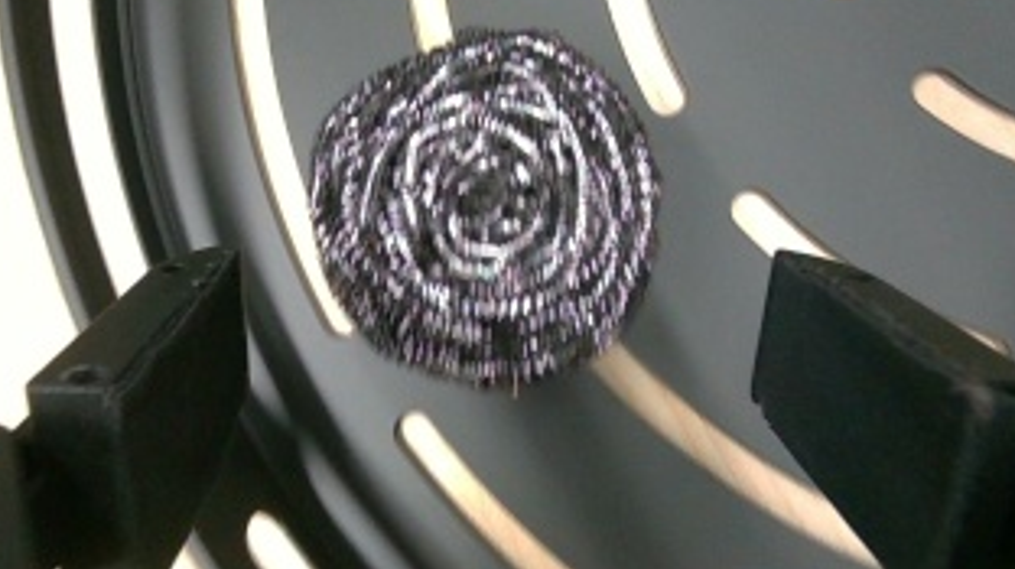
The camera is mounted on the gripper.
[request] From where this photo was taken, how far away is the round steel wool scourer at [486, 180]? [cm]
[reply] roughly 10.7 centimeters
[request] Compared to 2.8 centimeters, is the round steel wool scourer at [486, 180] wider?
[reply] yes
